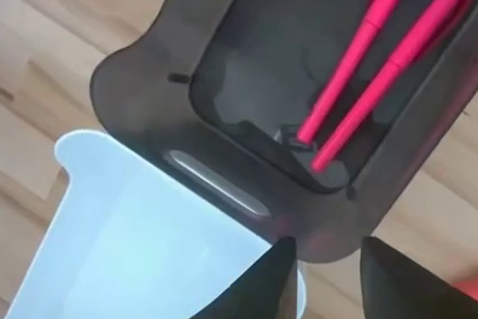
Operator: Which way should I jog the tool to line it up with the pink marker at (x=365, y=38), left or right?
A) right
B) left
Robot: A)
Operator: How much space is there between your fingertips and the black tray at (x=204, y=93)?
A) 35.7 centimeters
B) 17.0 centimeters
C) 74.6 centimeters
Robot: B)
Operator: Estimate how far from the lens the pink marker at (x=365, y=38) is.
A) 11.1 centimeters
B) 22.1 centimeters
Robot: B)
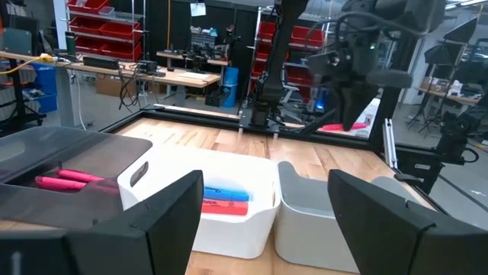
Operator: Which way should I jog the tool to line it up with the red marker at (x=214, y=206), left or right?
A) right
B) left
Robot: B)
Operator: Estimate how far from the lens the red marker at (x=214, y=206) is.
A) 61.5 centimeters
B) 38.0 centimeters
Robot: B)
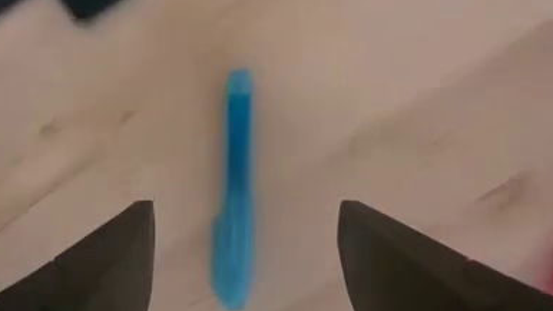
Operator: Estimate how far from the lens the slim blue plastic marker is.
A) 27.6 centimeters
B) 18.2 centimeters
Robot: B)
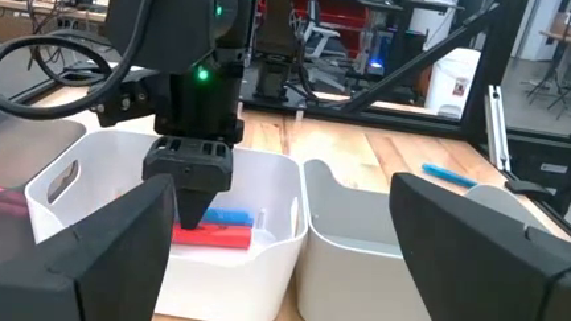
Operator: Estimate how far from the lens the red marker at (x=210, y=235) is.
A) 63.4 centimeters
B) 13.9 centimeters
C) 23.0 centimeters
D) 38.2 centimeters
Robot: D)
